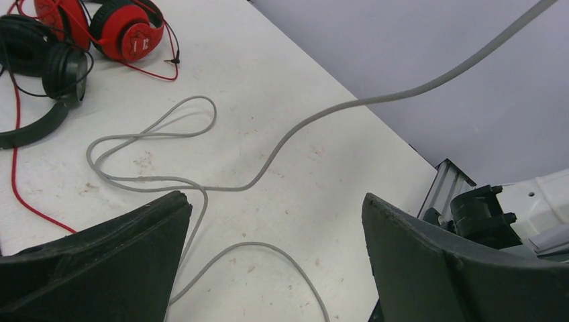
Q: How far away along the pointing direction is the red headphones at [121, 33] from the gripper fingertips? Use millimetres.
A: ~318 mm
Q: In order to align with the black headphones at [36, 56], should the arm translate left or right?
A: Left
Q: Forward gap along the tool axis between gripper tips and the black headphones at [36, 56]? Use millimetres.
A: ~243 mm
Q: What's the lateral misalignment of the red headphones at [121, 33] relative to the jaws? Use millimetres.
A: Left 227 mm
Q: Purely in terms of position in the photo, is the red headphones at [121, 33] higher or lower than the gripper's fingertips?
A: Higher
